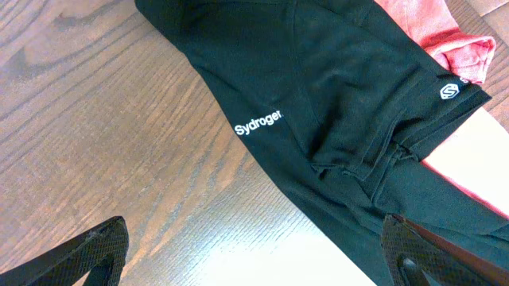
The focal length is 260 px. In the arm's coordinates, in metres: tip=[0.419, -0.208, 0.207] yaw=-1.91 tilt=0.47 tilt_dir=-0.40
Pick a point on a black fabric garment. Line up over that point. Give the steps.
Black fabric garment: pixel (329, 88)
Going straight down, the gripper lands at: (248, 179)
Gap right in the picture ≈ 0.093 m
Gap up in the picture ≈ 0.105 m
Picture right, in the arm's axes = (cos(yaw), sin(yaw)) = (cos(-1.91), sin(-1.91)) = (-0.333, -0.943)
Picture up, in the arm's axes = (-sin(yaw), cos(yaw)) = (0.943, -0.333)
Move = gap right × picture right + gap up × picture up = 0.093 × (-0.333, -0.943) + 0.105 × (0.943, -0.333) = (0.068, -0.123) m
Goal = tip + move = (0.419, -0.208) + (0.068, -0.123) = (0.487, -0.331) m
Length of the move = √(0.068² + (-0.123)²) = 0.141 m
Lined up already (within 0.02 m)? 0.141 ≥ 0.02, so no
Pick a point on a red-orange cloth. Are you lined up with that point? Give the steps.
Red-orange cloth: pixel (462, 51)
Going straight down, the gripper lands at: (248, 179)
Gap right in the picture ≈ 0.241 m
Gap up in the picture ≈ 0.147 m
Picture right, in the arm's axes = (cos(yaw), sin(yaw)) = (cos(-1.91), sin(-1.91)) = (-0.333, -0.943)
Picture up, in the arm's axes = (-sin(yaw), cos(yaw)) = (0.943, -0.333)
Move = gap right × picture right + gap up × picture up = 0.241 × (-0.333, -0.943) + 0.147 × (0.943, -0.333) = (0.058, -0.276) m
Goal = tip + move = (0.419, -0.208) + (0.058, -0.276) = (0.477, -0.484) m
Length of the move = √(0.058² + (-0.276)²) = 0.282 m
Lined up (within 0.02 m)? 0.282 ≥ 0.02, so no
